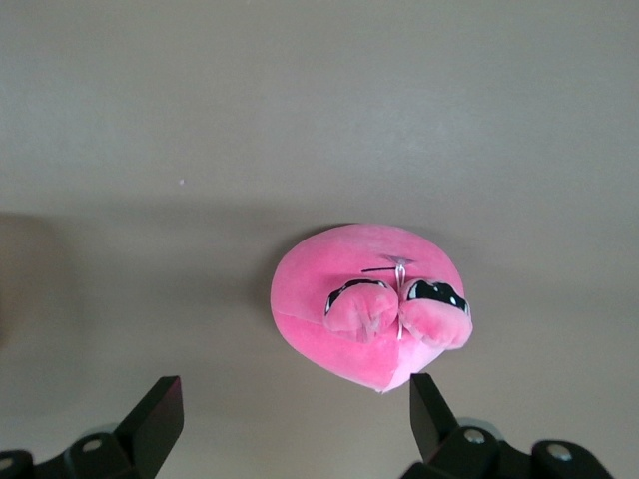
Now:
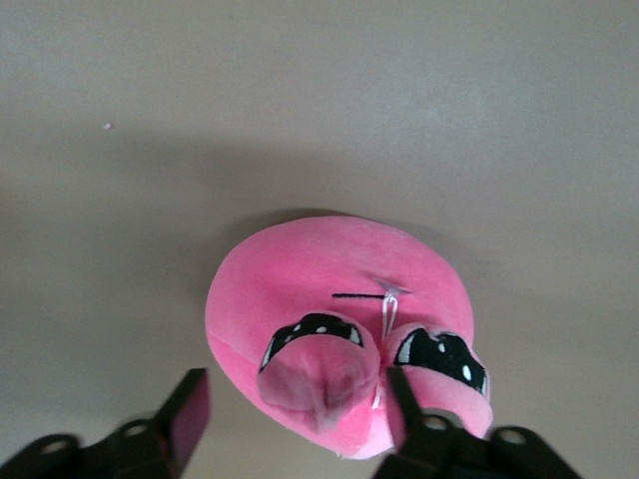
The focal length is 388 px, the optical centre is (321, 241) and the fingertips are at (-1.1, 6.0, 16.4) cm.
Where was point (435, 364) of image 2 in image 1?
[432, 297]
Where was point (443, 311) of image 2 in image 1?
[437, 275]
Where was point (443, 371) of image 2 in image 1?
[438, 299]
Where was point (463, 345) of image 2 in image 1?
[450, 288]
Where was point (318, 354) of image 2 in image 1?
[361, 293]
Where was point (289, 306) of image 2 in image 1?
[334, 281]
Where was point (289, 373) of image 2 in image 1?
[345, 308]
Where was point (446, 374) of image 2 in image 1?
[440, 301]
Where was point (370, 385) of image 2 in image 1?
[394, 311]
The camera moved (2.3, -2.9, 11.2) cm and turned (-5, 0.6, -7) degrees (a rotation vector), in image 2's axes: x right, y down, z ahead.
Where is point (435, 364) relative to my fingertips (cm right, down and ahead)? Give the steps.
Match in image 1: (432, 297)
Lens distortion: small
With the camera's turn undone = (432, 297) rotated by (5, -0.6, 7) degrees = (421, 275)
Shift in y = 275 − 364 = -89 px
Pixels from centre = 275 − 241 = 34 px
Depth = (focal length × move down − pixels from centre × move ahead) ÷ shift = (388 × (-2.9) − 34 × 11.2) ÷ (-89) = (-1125.2 − 380.8) ÷ (-89) = -1506 ÷ (-89) = 16.9 cm
Right of the camera = (x − centre x) × depth ÷ focal length = (435 − 321) × 16.9 ÷ 388 = 5.0 cm
Down from the camera = (y − centre y) × depth ÷ focal length = (364 − 241) × 16.9 ÷ 388 = 5.4 cm
Offset = (right, down, depth) − fingertips = (5.0, 5.4, 16.9) − (-1.1, 6.0, 16.4) = (6.1, -0.6, 0.5) cm
Between the fingers? no
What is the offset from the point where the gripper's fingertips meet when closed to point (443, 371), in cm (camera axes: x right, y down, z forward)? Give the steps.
Match in image 1: (438, 299)
Lens distortion: small
With the camera's turn undone = (438, 299) rotated by (5, -0.6, 7) degrees = (427, 278)
Shift in y = 278 − 371 = -93 px
Pixels from centre = 278 − 241 = 37 px
Depth = (focal length × move down − pixels from centre × move ahead) ÷ shift = (388 × (-2.9) − 37 × 11.2) ÷ (-93) = (-1125.2 − 414.4) ÷ (-93) = -1539.6 ÷ (-93) = 16.6 cm
Right of the camera = (x − centre x) × depth ÷ focal length = (443 − 321) × 16.6 ÷ 388 = 5.2 cm
Down from the camera = (y − centre y) × depth ÷ focal length = (371 − 241) × 16.6 ÷ 388 = 5.6 cm
Offset = (right, down, depth) − fingertips = (5.2, 5.6, 16.6) − (-1.1, 6.0, 16.4) = (6.3, -0.4, 0.2) cm
Between the fingers? no
